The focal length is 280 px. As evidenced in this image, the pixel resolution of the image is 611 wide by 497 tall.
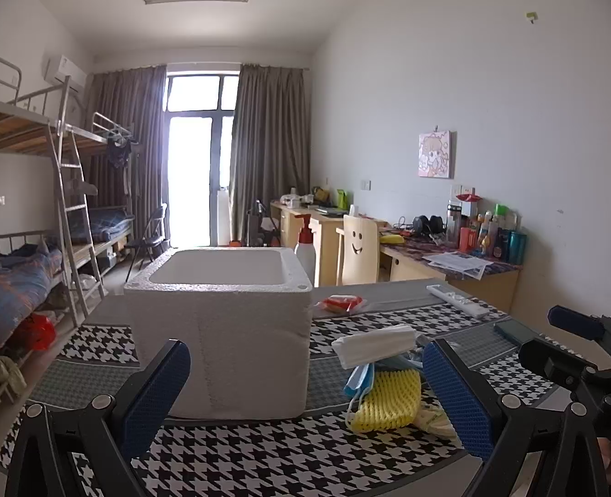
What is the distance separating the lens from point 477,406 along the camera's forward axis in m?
0.063

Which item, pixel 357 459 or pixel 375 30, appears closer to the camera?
pixel 357 459

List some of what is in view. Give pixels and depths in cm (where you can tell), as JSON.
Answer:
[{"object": "yellow foam net", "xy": [387, 400]}, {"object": "houndstooth table", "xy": [258, 462], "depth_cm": 21.4}, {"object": "white foam box", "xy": [230, 329], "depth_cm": 24.0}]

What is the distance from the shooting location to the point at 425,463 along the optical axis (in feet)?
0.677

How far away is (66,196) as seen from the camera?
1.542 metres

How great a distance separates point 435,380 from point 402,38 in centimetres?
247.3

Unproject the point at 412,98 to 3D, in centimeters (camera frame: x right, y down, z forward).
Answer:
(77.4, -110.2, 174.7)

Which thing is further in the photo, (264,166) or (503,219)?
(264,166)

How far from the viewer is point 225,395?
0.841 ft

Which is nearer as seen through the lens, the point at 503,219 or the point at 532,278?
the point at 532,278

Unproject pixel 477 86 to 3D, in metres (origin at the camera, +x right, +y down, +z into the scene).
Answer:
(0.965, -0.925, 1.178)

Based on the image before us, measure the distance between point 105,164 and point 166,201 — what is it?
1102 mm

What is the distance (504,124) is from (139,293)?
1589 millimetres

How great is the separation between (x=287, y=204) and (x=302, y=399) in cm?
292.1

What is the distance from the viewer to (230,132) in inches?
146.85

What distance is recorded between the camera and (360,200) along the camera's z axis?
2587mm

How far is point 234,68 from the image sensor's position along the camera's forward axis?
338.3cm

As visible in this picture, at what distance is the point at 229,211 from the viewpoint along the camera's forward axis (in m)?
3.898
